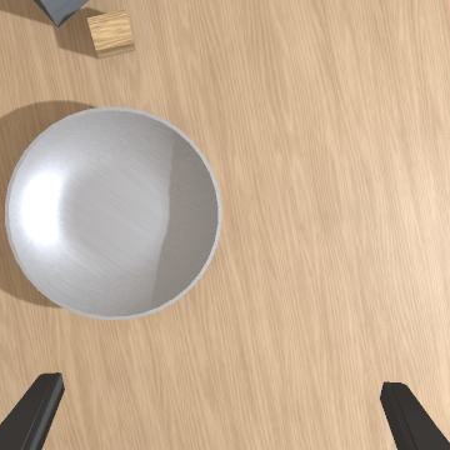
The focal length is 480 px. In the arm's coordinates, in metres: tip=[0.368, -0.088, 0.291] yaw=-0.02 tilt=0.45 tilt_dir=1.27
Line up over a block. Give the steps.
Block: at (111, 34)
Spot straight below the gripper: (179, 251)
Error right in the image ~ -0.057 m
Error up in the image ~ 0.177 m
Image right, in the arm's axes = (cos(yaw), sin(yaw)) = (cos(-0.02), sin(-0.02)) = (1.000, -0.020)
Image up, in the arm's axes = (-sin(yaw), cos(yaw)) = (0.020, 1.000)
Move = error right * image right + error up * image up = -0.057 * (1.000, -0.020) + 0.177 * (0.020, 1.000) = (-0.053, 0.178) m
Target = tip + move = (0.368, -0.088) + (-0.053, 0.178) = (0.315, 0.090) m
Distance to move = sqrt((-0.053)**2 + 0.178**2) = 0.186 m
Lined up before moving (within 0.02 m)? 0.186 >= 0.02, so no
